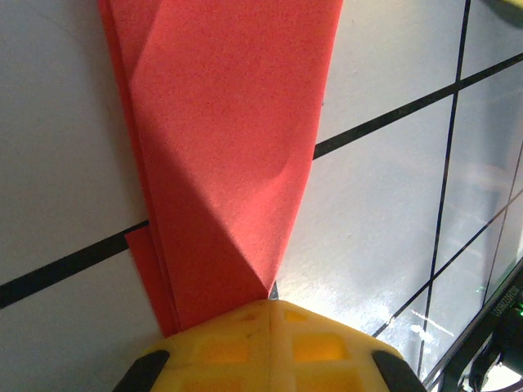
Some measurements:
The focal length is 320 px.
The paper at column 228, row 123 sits 0.067 m from the camera.
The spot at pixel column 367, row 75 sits 0.091 m from the camera.
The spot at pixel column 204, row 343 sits 0.070 m from the camera.
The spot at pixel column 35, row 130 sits 0.049 m from the camera.
